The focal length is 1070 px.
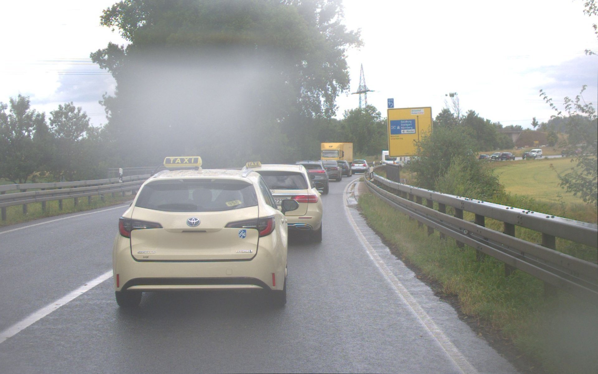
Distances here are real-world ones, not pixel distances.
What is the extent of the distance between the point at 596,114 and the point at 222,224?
6.33 m

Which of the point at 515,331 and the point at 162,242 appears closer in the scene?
the point at 515,331

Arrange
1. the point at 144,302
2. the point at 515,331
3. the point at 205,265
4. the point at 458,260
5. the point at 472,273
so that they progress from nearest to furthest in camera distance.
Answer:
the point at 515,331 < the point at 205,265 < the point at 144,302 < the point at 472,273 < the point at 458,260

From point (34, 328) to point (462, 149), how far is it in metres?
29.4

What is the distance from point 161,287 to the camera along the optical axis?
10.2 m

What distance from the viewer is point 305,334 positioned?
9.71 metres

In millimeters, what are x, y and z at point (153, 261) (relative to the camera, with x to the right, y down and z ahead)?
(-1370, 741, 10153)

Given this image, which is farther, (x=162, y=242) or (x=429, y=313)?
(x=429, y=313)

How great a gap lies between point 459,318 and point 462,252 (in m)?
5.43

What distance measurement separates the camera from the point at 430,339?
9.25 metres

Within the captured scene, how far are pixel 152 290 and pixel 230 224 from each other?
3.18ft

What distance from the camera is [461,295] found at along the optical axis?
11.7 meters

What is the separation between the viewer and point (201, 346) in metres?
9.04

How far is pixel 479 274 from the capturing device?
491 inches

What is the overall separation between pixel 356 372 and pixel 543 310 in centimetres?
261

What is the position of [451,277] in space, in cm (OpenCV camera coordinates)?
(191, 116, 1320)

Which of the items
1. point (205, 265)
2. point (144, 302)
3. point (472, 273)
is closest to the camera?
point (205, 265)

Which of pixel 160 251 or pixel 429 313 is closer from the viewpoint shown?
pixel 160 251

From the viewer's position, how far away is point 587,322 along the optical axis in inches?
368

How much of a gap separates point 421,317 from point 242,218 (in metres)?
2.04

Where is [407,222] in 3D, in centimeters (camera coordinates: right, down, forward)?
(242, 86, 2334)

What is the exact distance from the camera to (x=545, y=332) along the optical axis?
891 centimetres

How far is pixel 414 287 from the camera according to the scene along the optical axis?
43.7 ft
